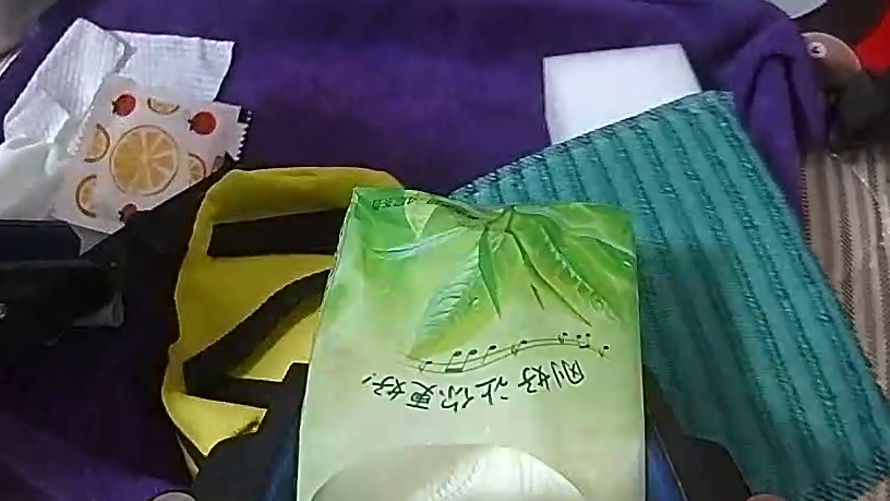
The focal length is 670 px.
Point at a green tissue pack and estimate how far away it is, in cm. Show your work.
Position in the image: (471, 424)
Edge pixels: (303, 407), (644, 432)
Size in the image = sqrt((644 - 303)^2 + (432 - 407)^2) = 342 px
Physical size ≈ 5.1 cm
Depth = focal length * physical size / size in the image = 670 * 5.1 / 342 = 10.0 cm
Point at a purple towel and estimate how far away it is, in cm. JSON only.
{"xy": [417, 79], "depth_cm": 26.3}
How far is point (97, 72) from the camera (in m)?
0.272
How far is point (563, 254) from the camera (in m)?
0.111
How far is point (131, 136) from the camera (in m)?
0.227
